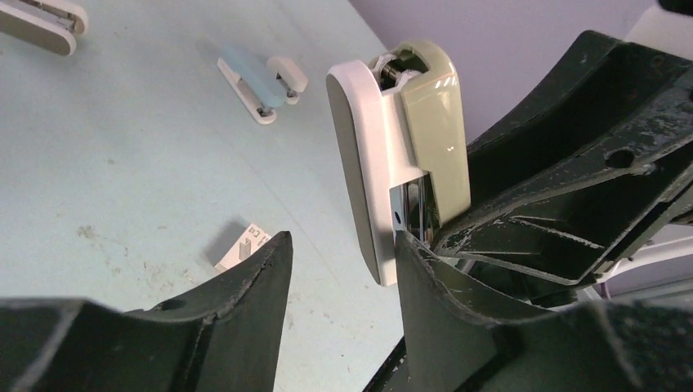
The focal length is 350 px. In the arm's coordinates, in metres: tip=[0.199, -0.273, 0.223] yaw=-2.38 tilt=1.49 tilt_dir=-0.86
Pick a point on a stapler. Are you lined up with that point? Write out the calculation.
Stapler: pixel (395, 101)
Where the gripper would land if lowered vertically: (343, 238)
Gap right in the image ≈ -0.017 m, after correcting for the viewing angle (in raw pixels, the point is right of the landing spot)
Gap up in the image ≈ 0.017 m
Image right, in the arm's axes = (cos(yaw), sin(yaw)) = (cos(-2.38), sin(-2.38)) = (-0.724, -0.690)
Image up, in the arm's axes = (-sin(yaw), cos(yaw)) = (0.690, -0.724)
Move = gap right · image right + gap up · image up = -0.017 · (-0.724, -0.690) + 0.017 · (0.690, -0.724) = (0.024, -0.001) m
New position = tip + move = (0.199, -0.273) + (0.024, -0.001) = (0.223, -0.274) m
Distance to move = √(0.024² + (-0.001)²) = 0.024 m
Lined up (within 0.02 m)? 0.024 ≥ 0.02, so no
